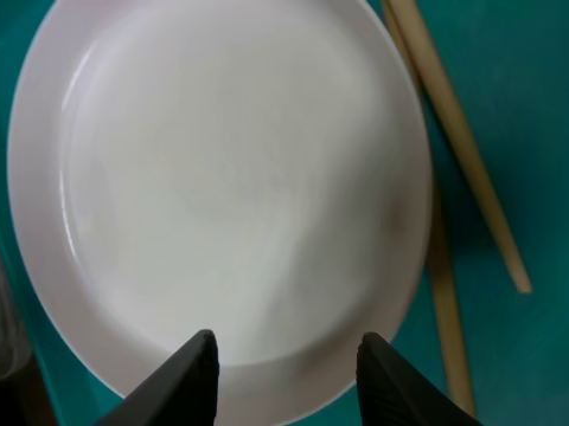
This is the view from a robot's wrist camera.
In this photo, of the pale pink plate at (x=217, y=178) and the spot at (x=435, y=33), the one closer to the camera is the spot at (x=435, y=33).
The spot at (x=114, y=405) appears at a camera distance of 0.208 m.
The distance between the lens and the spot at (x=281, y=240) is 0.150 m.
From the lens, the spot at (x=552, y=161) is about 0.117 m away.
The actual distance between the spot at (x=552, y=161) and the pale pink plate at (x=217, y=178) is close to 0.118 m.
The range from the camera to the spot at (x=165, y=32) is 0.161 m.
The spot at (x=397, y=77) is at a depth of 0.125 m.
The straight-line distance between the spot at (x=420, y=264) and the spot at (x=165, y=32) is 0.138 m.
